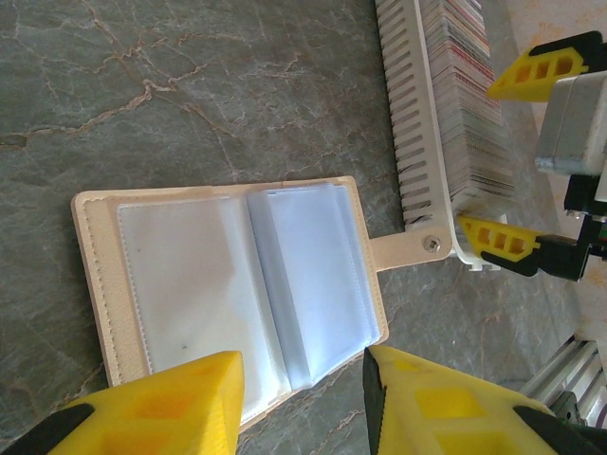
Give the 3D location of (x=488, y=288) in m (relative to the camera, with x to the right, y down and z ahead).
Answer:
(0.186, 0.059, 0.363)

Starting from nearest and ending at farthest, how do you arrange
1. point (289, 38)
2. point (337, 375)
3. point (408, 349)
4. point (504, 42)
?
point (337, 375)
point (289, 38)
point (408, 349)
point (504, 42)

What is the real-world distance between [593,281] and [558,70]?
1.802ft

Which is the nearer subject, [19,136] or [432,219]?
[19,136]

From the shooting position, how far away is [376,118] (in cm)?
27.9

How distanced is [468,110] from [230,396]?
0.829 feet

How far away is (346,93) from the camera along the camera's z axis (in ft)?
0.854

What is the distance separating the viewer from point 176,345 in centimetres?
14.0

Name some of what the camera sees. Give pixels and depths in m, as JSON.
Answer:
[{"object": "table", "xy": [190, 95], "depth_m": 0.173}, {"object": "card holder", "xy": [228, 275], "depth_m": 0.162}]

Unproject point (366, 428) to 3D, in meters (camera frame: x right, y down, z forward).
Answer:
(0.039, 0.114, 0.211)

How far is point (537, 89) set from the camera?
0.232 metres

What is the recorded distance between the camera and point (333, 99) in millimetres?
248

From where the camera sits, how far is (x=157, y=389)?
0.236 ft

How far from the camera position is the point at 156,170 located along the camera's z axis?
15.6 centimetres

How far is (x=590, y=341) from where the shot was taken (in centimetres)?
60.8

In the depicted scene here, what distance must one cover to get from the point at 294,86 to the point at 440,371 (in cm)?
19.1

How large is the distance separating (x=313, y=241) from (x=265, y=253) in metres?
0.031

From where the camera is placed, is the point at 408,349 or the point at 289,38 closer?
the point at 289,38
